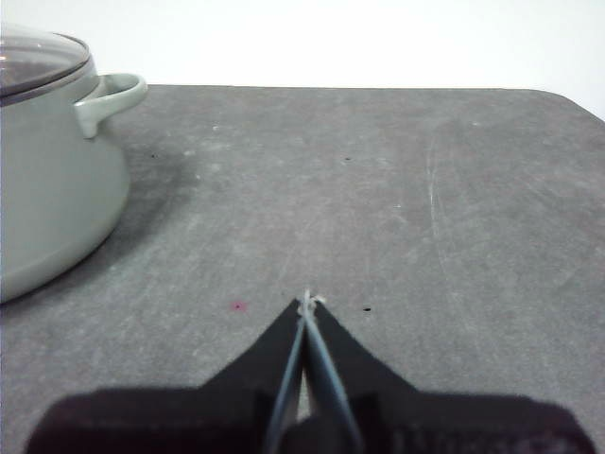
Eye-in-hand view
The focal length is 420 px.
Is point column 448, row 148 more remote from the camera than point column 205, row 98? Yes or no?
=> No
Check the photo: how much farther is point column 439, row 85 than point column 325, row 158?
=> 23.1 cm
Point column 43, row 273 is how far from the camera?
=> 27.6 cm
What's the camera's distance to point column 250, row 283?
=> 30.9 cm
